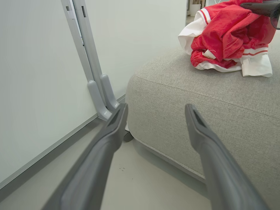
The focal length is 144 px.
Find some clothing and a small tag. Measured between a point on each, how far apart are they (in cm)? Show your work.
Clothing: at (227, 38), depth ≈ 25.9 cm
Small tag: at (207, 53), depth ≈ 29.9 cm
Difference in the image plane ≈ 2.8 cm
Depth difference = 29.9 - 25.9 = 4.0 cm
Straight-line distance = √(difference in the image plane² + depth difference²) = √(2.8² + 4.0²) = 4.9 cm
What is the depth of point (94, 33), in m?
0.55
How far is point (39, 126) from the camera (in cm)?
46.5
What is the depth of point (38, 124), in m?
0.46
